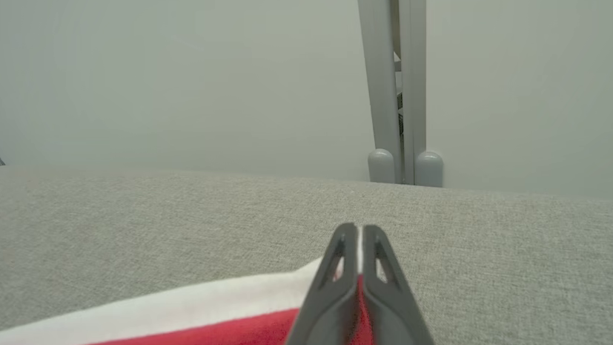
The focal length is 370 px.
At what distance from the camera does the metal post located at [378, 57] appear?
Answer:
48.1 cm
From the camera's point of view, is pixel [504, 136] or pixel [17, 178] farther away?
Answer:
pixel [504, 136]
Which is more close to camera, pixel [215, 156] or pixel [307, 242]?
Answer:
pixel [307, 242]
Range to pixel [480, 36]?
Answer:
41.5 cm
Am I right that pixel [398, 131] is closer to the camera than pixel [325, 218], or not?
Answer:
no
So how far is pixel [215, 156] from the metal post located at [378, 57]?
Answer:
35.5 cm
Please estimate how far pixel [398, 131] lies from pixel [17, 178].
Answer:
44.7 cm
